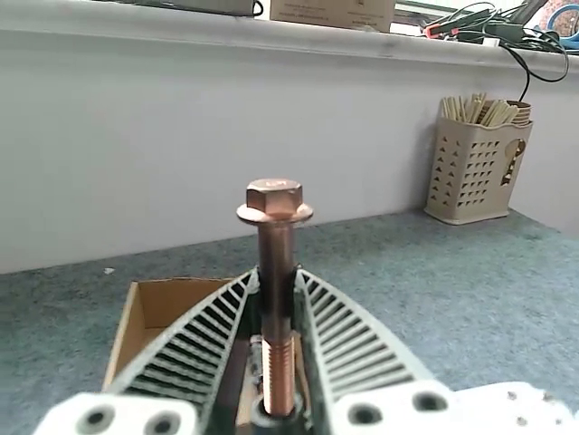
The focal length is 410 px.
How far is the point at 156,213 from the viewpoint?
49.1 cm

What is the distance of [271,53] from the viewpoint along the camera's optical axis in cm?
47.9

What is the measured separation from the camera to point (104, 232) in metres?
0.471

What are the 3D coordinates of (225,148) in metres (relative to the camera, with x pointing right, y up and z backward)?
(-0.078, 0.085, -0.500)

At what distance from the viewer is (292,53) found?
19.35 inches

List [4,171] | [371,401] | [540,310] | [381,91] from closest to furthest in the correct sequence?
[371,401] < [4,171] < [540,310] < [381,91]

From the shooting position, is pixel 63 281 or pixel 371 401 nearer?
pixel 371 401

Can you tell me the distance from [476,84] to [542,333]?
41.2 cm

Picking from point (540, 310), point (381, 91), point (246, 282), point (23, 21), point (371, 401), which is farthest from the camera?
point (381, 91)

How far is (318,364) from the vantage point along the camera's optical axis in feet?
0.284

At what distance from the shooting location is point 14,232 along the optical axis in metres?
0.428

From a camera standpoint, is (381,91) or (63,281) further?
(381,91)

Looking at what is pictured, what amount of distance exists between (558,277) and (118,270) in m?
0.541

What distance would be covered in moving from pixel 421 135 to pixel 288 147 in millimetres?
237

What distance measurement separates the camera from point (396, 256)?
0.540 metres

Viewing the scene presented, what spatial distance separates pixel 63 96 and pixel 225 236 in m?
0.246

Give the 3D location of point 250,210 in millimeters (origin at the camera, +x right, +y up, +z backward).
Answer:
(-11, 2, -112)

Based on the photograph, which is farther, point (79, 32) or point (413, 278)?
point (413, 278)

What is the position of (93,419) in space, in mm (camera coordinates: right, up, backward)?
(-33, -34, -70)

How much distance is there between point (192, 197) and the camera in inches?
19.86

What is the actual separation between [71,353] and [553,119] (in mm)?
859

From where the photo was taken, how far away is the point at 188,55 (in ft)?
1.434

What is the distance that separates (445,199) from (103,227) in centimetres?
50.4
